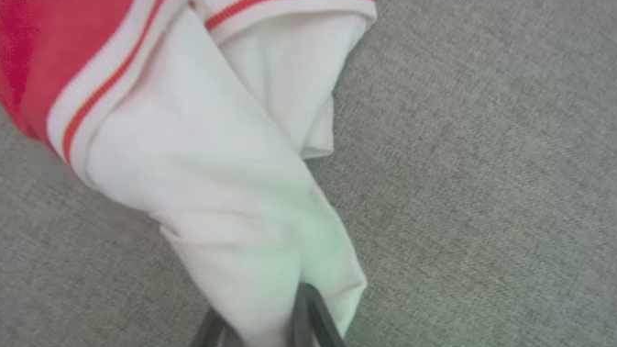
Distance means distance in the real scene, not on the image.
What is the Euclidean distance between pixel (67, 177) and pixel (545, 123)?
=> 139 millimetres
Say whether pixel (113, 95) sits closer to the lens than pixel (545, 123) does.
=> yes
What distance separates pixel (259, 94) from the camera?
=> 113 millimetres
